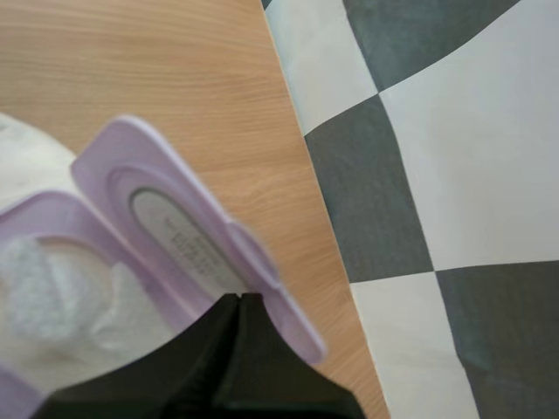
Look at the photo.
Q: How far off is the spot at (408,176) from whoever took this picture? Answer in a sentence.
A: Looking through the camera, the spot at (408,176) is about 28.1 cm away.
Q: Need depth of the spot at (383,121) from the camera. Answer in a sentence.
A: The camera depth at the spot at (383,121) is 28.9 cm.
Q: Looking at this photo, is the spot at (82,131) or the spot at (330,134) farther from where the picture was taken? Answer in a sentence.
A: Of the spot at (82,131) and the spot at (330,134), the one sitting further away is the spot at (330,134).
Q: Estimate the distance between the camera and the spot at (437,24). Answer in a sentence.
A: The camera sees the spot at (437,24) at a depth of 24.3 cm.
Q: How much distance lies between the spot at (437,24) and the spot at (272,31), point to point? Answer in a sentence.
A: Between the spot at (437,24) and the spot at (272,31), the distance is 18.0 cm.
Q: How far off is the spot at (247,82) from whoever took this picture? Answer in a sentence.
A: The spot at (247,82) has a depth from the camera of 31.7 cm.
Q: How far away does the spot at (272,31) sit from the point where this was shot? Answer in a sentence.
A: From where the picture was taken, the spot at (272,31) is about 36.1 cm away.
